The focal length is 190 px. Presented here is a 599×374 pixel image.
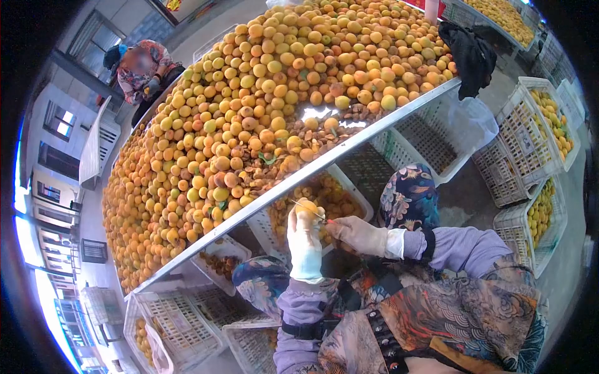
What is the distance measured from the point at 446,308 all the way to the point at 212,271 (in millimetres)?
1033

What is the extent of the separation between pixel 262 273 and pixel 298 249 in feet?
0.485

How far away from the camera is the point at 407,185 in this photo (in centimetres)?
37.4

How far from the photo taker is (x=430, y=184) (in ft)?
1.174

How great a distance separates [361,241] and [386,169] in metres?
0.615

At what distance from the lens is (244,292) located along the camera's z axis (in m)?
0.394

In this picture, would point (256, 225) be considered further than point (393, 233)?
Yes

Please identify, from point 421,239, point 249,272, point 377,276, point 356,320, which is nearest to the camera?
point 356,320

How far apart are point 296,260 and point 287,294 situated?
71 mm

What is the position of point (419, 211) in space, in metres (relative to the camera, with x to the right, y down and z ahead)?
(0.242, 0.044, 0.362)

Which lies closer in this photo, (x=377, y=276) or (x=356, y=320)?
(x=356, y=320)

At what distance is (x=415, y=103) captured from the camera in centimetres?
40.8

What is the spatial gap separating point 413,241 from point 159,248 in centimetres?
76.9

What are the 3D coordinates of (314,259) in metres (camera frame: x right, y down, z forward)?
(0.012, 0.127, 0.342)

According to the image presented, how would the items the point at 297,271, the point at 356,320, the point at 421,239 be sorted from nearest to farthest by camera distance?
1. the point at 356,320
2. the point at 421,239
3. the point at 297,271

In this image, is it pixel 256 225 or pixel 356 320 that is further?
pixel 256 225

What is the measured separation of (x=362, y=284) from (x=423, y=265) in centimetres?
14.8

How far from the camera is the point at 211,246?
96.2 centimetres

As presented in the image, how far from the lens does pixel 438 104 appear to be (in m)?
0.650

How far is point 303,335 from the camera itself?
0.948ft

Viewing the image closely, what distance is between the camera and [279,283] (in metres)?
0.410

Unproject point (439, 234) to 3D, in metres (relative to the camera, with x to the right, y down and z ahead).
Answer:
(0.240, 0.079, 0.283)

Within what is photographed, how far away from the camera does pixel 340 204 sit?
2.179 ft
